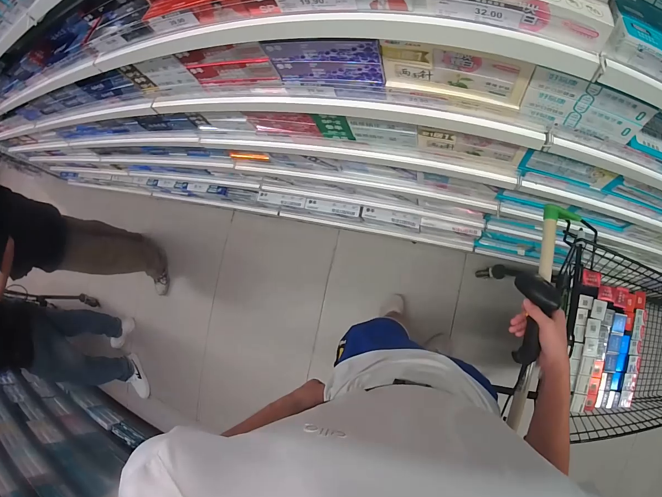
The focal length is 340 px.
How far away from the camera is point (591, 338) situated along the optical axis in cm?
71.4

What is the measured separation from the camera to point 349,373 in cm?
57.7

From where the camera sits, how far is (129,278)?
1.802m

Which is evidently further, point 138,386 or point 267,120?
point 138,386

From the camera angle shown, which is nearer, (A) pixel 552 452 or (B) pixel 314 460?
(B) pixel 314 460

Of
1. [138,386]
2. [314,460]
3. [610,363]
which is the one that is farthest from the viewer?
[138,386]

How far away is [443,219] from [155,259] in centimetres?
150.1

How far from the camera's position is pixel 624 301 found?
0.687 meters

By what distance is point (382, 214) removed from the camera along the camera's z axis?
4.218 ft

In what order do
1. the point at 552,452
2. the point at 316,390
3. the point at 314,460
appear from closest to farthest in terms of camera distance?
the point at 314,460 < the point at 552,452 < the point at 316,390

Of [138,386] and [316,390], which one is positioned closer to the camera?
[316,390]

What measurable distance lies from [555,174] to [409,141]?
334 mm

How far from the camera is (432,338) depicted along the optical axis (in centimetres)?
137.1

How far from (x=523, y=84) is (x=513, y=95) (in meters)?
0.033

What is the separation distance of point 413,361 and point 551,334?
9.10 inches

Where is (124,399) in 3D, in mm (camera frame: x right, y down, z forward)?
(-1270, 889, 1635)

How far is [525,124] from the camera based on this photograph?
48.8 centimetres

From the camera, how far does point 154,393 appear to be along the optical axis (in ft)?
5.505

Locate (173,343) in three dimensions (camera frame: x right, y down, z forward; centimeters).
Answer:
(-89.2, 51.9, 171.5)

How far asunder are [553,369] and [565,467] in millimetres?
166

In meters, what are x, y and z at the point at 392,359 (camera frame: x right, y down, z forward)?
(0.103, 0.190, 0.554)

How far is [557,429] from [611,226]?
0.684 metres

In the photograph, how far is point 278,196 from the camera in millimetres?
1397
